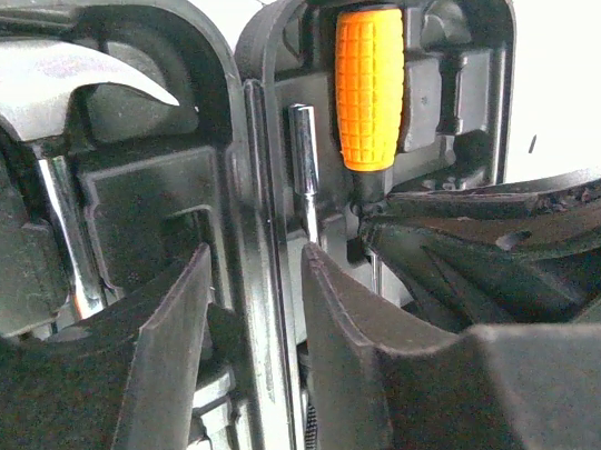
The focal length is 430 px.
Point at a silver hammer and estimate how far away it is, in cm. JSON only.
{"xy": [49, 86], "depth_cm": 10.5}
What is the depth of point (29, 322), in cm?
11.7
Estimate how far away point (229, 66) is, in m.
0.122
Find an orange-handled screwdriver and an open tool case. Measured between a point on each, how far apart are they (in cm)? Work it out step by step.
Orange-handled screwdriver: pixel (368, 86), depth ≈ 16.8 cm
Open tool case: pixel (463, 46), depth ≈ 20.2 cm
Gap across the image ≈ 6.0 cm
Depth gap = 20.2 - 16.8 = 3.4 cm
Distance = √(gap across the image² + depth gap²) = √(6.0² + 3.4²) = 6.9 cm
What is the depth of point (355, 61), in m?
0.166
